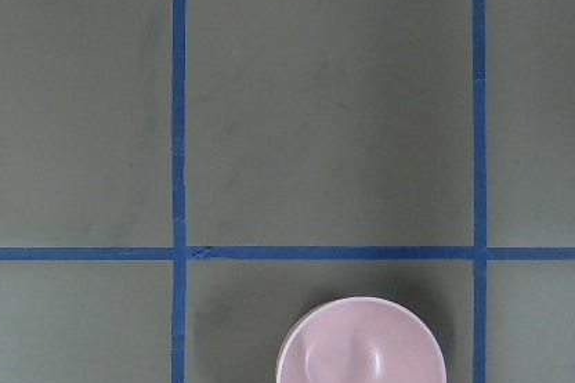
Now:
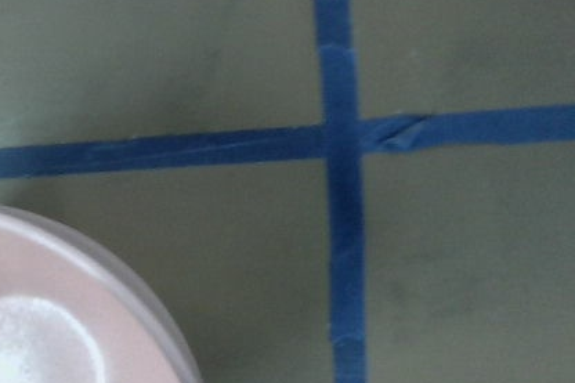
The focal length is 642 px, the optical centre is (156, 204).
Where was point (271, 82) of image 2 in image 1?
[154, 230]
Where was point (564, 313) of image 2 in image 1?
[259, 325]
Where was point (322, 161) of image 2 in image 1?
[172, 261]
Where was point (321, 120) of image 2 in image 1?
[172, 246]
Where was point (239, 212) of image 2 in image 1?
[139, 280]
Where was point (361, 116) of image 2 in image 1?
[186, 245]
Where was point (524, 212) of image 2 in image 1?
[244, 285]
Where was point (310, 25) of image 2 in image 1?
[169, 210]
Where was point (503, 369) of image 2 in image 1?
[237, 348]
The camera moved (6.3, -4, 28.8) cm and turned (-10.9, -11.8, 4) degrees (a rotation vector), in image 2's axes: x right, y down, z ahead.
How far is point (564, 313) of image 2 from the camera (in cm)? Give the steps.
Same point in image 1: (259, 325)
Lens distortion: small
Without the rotation = (259, 325) rotated by (10.9, 11.8, -4) degrees = (403, 192)
Shift in x = 403 - 564 = -161 px
Pixels from centre = 403 - 156 = 247 px
Depth = (focal length * move right - pixels from centre * move ahead) / shift = (642 * 6.3 - 247 * 28.8) / (-161) = (4044.6 - 7113.6) / (-161) = -3069 / (-161) = 19.1 cm
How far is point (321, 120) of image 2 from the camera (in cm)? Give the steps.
Same point in image 1: (172, 246)
Lens distortion: small
Without the rotation = (172, 246) rotated by (10.9, 11.8, -4) degrees = (306, 116)
Shift in x = 306 - 321 = -15 px
Pixels from centre = 306 - 156 = 150 px
Depth = (focal length * move right - pixels from centre * move ahead) / shift = (642 * 6.3 - 150 * 28.8) / (-15) = (4044.6 - 4320) / (-15) = -275.4 / (-15) = 18.4 cm
